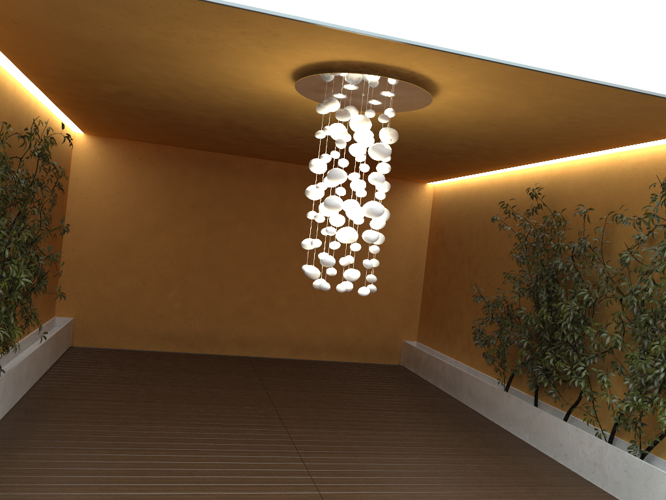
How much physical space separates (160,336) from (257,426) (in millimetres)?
3472

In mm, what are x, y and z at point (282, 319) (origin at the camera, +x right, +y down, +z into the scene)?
(-779, 1081, 8917)

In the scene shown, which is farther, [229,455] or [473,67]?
[229,455]

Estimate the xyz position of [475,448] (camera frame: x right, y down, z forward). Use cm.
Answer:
(138, 192, 559)

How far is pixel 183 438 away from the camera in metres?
5.01

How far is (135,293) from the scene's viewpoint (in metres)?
8.35

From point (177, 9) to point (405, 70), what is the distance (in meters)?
1.46

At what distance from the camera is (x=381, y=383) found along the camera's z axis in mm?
7897

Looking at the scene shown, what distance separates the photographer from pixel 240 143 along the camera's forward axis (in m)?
7.47

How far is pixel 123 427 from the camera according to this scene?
5.12 m

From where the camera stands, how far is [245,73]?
4.24m

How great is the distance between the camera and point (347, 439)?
5.46 m

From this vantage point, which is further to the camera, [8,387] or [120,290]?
[120,290]

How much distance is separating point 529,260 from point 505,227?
689 millimetres

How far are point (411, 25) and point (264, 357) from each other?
21.3ft

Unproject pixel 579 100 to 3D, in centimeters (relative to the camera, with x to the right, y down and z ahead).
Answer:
(171, -103, 399)

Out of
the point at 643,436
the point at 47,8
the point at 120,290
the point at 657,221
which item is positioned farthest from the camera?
the point at 120,290

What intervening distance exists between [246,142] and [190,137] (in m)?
0.75

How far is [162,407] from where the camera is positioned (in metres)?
5.81

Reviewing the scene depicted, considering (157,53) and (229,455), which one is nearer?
(157,53)

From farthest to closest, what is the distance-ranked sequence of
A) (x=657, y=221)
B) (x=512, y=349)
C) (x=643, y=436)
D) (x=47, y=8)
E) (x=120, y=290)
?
(x=120, y=290), (x=512, y=349), (x=643, y=436), (x=657, y=221), (x=47, y=8)

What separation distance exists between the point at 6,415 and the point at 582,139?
566 centimetres

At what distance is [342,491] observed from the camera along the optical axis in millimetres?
4285
